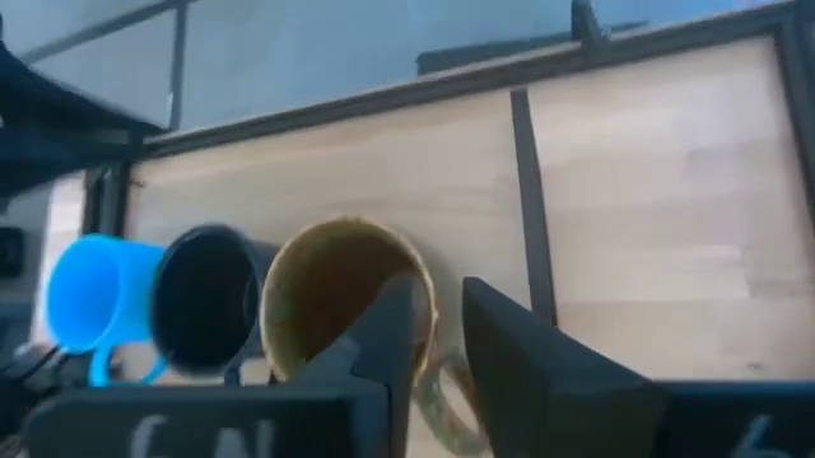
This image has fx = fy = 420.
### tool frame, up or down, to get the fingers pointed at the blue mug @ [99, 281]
down

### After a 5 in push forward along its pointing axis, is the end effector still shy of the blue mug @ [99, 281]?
yes

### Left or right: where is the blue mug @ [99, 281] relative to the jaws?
left

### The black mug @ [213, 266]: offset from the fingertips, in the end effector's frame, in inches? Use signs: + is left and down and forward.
[6.4, 3.3, 7.7]

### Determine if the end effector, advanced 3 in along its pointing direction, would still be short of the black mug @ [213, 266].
yes

